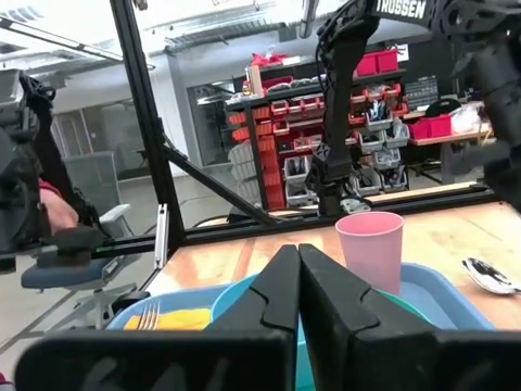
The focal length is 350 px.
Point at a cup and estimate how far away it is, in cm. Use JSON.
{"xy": [364, 255], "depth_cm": 41.2}
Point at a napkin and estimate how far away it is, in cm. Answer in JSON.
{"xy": [183, 319], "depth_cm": 48.3}
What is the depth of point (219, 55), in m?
4.90
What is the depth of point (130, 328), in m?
0.48
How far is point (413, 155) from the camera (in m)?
2.62
